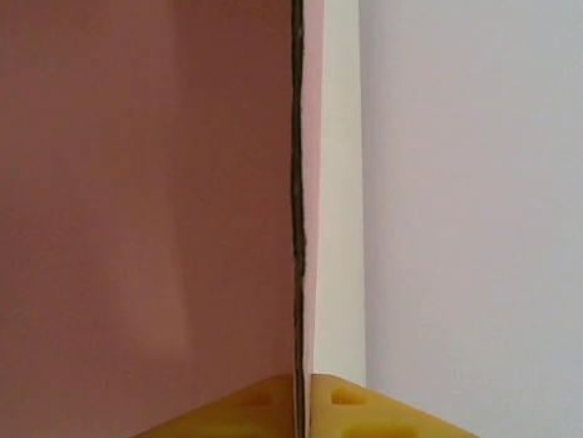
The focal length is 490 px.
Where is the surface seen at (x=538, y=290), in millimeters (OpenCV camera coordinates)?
(235, 68, 464)

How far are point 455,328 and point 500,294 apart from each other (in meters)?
0.062

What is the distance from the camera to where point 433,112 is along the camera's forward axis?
44.8cm

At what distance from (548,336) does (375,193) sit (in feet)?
0.714

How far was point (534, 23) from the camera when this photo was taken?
15.37 inches

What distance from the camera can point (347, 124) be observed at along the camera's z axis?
16.83 inches

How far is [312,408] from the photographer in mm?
75

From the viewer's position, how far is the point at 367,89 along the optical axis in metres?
0.463

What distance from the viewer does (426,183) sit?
474 mm

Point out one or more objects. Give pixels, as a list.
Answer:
- raised pink panel (115,183)

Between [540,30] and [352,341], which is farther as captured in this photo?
[352,341]

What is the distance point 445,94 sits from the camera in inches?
17.25

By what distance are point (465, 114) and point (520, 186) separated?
81 millimetres

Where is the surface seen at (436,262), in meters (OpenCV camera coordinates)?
(0.148, 0.044, 0.497)

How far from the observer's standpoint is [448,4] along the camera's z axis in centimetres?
41.2

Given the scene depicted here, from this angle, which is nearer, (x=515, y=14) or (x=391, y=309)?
(x=515, y=14)

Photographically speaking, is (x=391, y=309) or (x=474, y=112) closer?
(x=474, y=112)

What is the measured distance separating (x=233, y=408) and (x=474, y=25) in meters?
0.419
